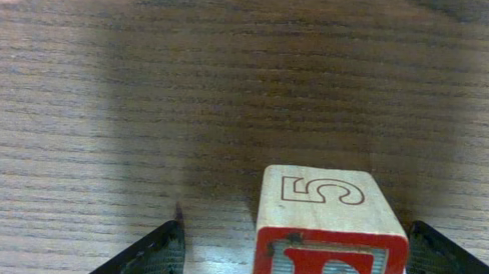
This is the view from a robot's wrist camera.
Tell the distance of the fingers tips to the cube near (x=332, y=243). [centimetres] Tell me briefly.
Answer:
Measured from the fingertips, the cube near (x=332, y=243) is 3.6 cm away.
